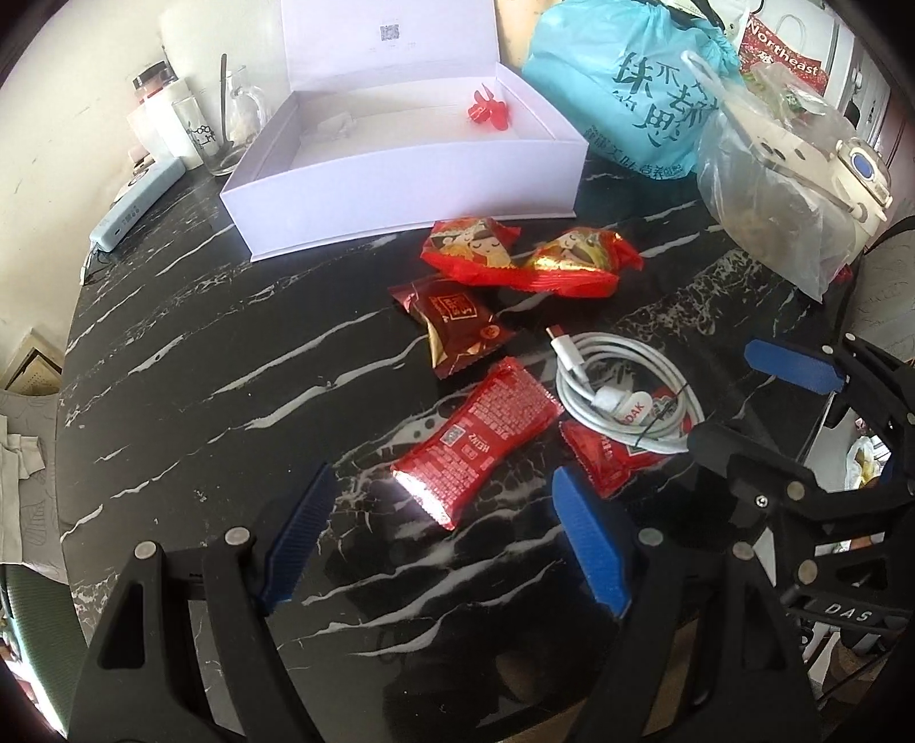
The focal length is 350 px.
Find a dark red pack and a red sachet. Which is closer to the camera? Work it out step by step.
Dark red pack: pixel (457, 326), depth ~ 16.0 cm
Red sachet: pixel (475, 439), depth ~ 13.7 cm
Comparison: 13.7 < 16.0
Answer: red sachet
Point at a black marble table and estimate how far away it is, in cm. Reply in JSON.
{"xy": [200, 355], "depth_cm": 17.7}
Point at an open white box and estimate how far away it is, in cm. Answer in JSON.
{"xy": [400, 189], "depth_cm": 18.4}
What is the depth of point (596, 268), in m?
0.143
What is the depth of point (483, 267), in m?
0.160
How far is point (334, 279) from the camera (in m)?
0.196
